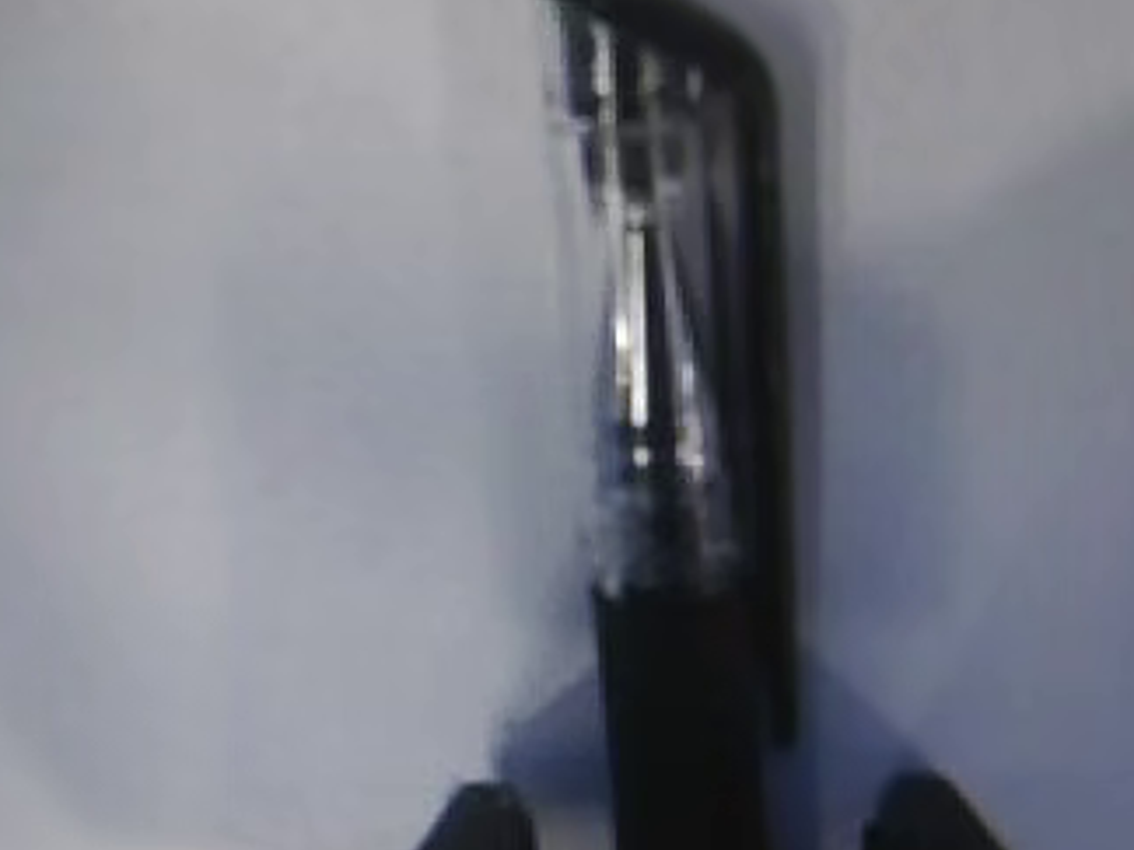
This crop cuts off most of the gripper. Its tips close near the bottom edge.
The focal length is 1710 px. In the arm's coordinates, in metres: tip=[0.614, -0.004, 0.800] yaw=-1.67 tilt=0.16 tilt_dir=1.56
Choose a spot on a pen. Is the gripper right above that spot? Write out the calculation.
Pen: pixel (677, 715)
Going straight down, the gripper lands at: (693, 833)
Gap right in the image ≈ 0.000 m
Gap up in the image ≈ 0.015 m
Image right, in the arm's axes = (cos(yaw), sin(yaw)) = (cos(-1.67), sin(-1.67)) = (-0.099, -0.995)
Image up, in the arm's axes = (-sin(yaw), cos(yaw)) = (0.995, -0.099)
Move = gap right × image right + gap up × image up = 0.000 × (-0.099, -0.995) + 0.015 × (0.995, -0.099) = (0.015, -0.001) m
Goal = tip + move = (0.614, -0.004) + (0.015, -0.001) = (0.629, -0.005) m
Length of the move = √(0.015² + (-0.001)²) = 0.015 m
Lined up (within 0.02 m)? 0.015 < 0.02, so yes
